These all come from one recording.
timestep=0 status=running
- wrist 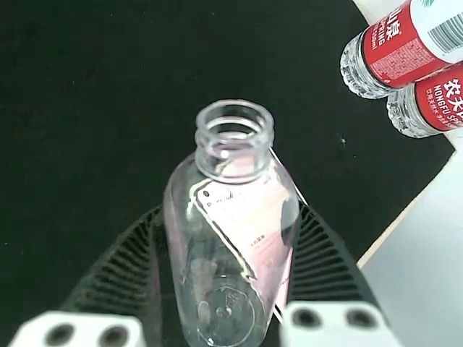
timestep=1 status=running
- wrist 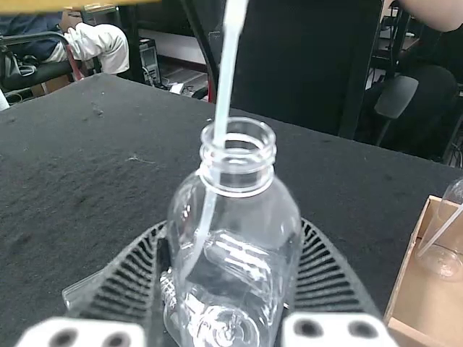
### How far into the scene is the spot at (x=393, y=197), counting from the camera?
382 millimeters

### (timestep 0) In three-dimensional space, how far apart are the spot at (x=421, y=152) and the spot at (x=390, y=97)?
64 millimeters

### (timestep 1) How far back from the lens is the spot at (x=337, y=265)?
98 millimeters

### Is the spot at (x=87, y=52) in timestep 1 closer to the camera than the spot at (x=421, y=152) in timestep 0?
No

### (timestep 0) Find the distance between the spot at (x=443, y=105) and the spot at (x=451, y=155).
90 millimeters

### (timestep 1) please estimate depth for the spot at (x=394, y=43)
959 millimeters

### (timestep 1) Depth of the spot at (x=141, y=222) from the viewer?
363 millimeters

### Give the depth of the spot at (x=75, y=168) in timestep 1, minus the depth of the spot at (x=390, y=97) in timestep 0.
126 millimeters

